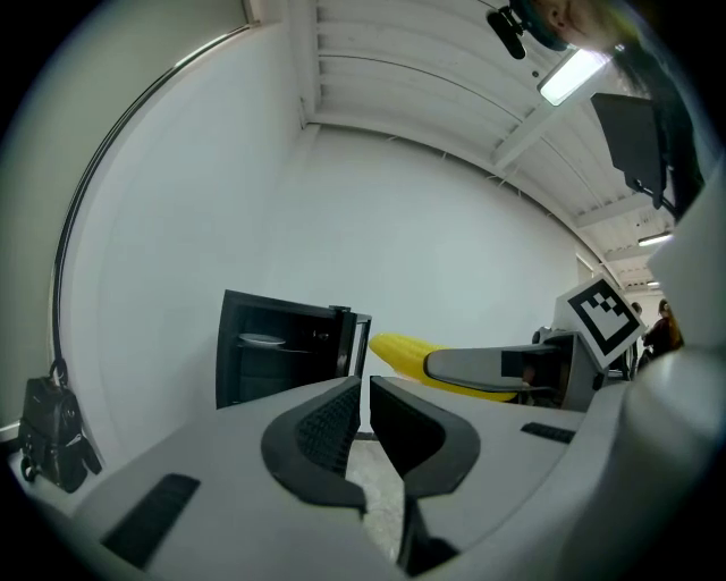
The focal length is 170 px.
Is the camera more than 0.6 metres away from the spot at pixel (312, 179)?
yes
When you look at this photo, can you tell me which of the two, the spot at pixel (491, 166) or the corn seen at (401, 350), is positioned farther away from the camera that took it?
the spot at pixel (491, 166)
